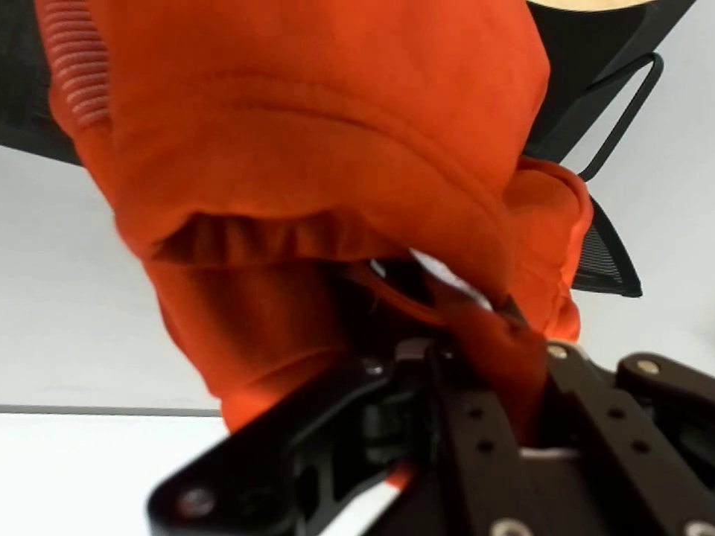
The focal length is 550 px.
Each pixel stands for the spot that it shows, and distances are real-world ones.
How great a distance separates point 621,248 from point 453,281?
3.819 ft

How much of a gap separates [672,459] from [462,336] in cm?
5.4

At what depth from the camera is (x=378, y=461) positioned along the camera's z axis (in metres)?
0.122

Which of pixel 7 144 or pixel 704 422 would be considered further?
pixel 7 144

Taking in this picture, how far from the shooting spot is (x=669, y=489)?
0.248 ft

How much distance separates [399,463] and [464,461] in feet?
0.140

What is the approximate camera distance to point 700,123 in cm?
139.1

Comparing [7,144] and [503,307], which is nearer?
[503,307]

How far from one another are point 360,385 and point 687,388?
0.067 m

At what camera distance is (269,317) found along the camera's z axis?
0.144 meters

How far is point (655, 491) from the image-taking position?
0.246 ft

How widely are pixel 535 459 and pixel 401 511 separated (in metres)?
0.027

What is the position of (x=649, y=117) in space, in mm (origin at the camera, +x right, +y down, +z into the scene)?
(778, -401, 1444)

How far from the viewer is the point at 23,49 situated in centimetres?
124.3

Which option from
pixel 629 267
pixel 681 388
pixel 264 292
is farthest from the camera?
pixel 629 267

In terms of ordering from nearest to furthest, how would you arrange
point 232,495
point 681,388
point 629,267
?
point 232,495 → point 681,388 → point 629,267

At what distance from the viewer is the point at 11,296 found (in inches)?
41.35

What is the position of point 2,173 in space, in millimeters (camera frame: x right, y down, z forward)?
(-827, -220, 1296)

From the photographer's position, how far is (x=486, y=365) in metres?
0.119

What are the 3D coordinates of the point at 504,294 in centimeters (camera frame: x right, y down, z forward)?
(4.2, 0.7, 15.3)

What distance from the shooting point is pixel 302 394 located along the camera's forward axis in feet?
0.362
